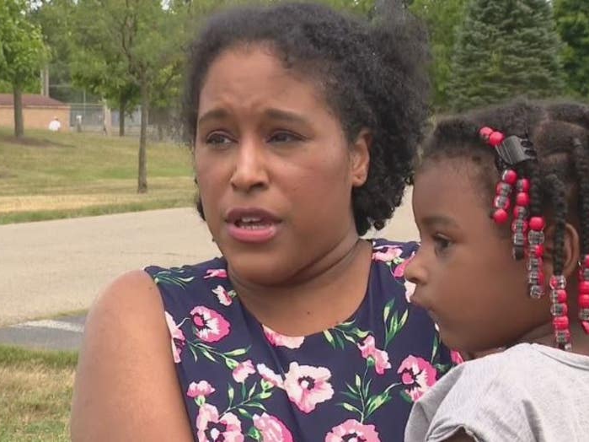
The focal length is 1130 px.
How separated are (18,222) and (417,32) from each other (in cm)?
1252

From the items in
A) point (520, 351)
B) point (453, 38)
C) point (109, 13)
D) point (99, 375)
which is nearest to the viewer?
point (520, 351)

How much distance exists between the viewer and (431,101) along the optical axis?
245 centimetres

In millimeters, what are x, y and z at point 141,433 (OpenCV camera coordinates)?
(-252, 349, 1846)

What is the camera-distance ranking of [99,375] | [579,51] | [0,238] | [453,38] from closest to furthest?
[99,375]
[0,238]
[453,38]
[579,51]

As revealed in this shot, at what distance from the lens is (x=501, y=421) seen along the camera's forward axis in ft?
4.63

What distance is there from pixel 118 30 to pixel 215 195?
64.8 ft

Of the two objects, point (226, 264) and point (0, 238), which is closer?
point (226, 264)

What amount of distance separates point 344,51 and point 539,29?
37127 millimetres

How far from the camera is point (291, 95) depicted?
2.05 meters

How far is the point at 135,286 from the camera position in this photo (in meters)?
2.03

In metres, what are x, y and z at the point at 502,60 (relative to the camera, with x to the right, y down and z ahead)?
(6.76, -5.21, 36.87)

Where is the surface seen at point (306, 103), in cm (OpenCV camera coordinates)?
(2, -21, 206)

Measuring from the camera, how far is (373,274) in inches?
88.0

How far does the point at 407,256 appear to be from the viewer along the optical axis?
89.5 inches

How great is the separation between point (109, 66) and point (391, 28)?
797 inches

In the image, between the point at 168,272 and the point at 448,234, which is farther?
the point at 168,272

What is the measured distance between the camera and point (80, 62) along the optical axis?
22.1m

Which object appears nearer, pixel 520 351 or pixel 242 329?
pixel 520 351

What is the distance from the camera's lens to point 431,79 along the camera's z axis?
247 cm

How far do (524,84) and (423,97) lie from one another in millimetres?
35049

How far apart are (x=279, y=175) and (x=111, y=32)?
779 inches

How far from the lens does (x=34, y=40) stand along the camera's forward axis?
1207 inches
